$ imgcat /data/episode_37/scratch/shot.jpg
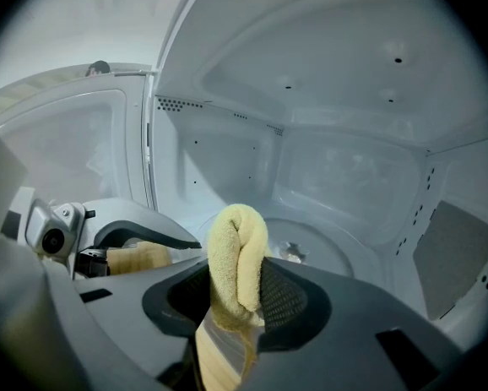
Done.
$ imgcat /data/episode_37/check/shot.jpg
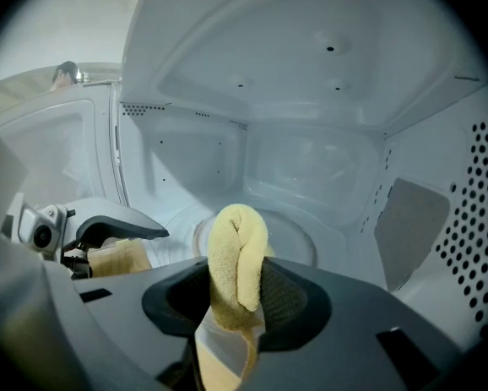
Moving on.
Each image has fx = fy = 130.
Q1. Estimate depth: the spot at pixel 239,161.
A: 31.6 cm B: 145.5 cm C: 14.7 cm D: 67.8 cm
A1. A

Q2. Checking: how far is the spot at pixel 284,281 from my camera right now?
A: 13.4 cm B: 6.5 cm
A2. B

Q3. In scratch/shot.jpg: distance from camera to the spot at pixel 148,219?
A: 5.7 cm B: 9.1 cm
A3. B

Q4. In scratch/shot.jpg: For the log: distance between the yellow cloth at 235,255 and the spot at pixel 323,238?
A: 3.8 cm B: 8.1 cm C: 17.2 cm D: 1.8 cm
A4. C

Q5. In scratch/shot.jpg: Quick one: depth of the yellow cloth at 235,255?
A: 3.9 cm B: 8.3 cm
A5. B

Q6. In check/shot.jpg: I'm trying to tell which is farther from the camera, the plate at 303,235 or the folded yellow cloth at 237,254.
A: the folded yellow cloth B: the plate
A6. B

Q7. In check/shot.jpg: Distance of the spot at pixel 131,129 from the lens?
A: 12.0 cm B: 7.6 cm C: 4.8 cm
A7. A

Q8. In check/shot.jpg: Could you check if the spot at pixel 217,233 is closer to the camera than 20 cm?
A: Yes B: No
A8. A

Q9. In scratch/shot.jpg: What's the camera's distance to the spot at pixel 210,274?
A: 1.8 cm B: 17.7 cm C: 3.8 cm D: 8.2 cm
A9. D

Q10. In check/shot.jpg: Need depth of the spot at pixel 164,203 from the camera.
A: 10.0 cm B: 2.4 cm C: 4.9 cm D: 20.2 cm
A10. D

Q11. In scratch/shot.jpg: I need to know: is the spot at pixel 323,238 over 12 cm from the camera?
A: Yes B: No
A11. A

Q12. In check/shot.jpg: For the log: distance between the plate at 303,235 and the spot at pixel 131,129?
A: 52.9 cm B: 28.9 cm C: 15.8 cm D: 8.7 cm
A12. B

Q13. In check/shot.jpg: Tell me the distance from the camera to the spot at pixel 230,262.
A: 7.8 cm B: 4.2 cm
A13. A

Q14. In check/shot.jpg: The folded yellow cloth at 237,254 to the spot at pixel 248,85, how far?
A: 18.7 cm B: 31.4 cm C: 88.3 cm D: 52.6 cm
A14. A

